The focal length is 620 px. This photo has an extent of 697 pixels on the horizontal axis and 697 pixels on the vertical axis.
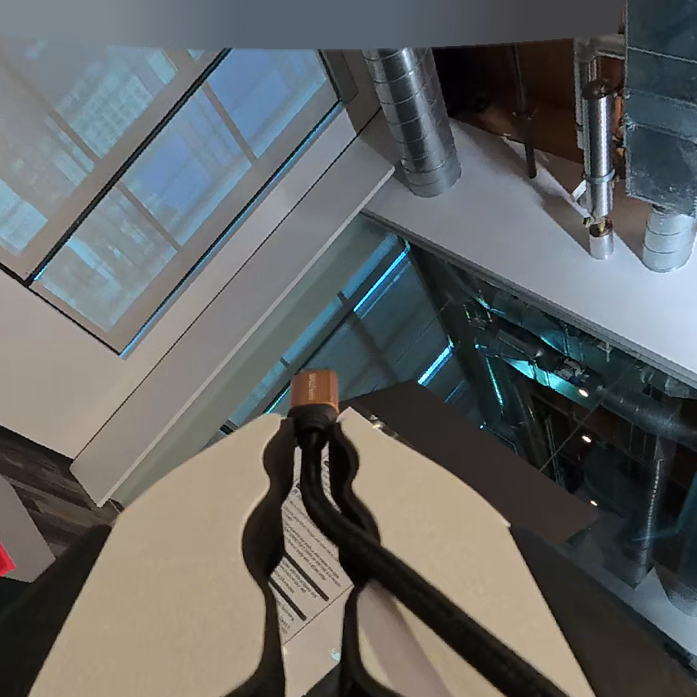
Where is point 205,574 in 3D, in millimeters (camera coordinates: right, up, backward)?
(-20, -32, -81)

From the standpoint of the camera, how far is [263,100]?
371.5cm

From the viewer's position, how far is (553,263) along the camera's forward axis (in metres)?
3.32

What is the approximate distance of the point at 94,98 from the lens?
3090mm

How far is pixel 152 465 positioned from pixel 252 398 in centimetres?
114.1

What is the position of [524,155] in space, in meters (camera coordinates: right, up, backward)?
(0.886, 0.928, -3.440)

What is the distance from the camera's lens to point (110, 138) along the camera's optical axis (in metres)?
3.21

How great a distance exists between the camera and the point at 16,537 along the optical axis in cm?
78.4

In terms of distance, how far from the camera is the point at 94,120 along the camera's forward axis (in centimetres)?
312.4

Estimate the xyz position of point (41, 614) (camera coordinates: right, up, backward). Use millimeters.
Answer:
(-40, -35, -74)

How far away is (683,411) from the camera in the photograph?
169.24 inches

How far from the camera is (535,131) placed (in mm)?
3866

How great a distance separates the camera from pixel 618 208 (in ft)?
11.10
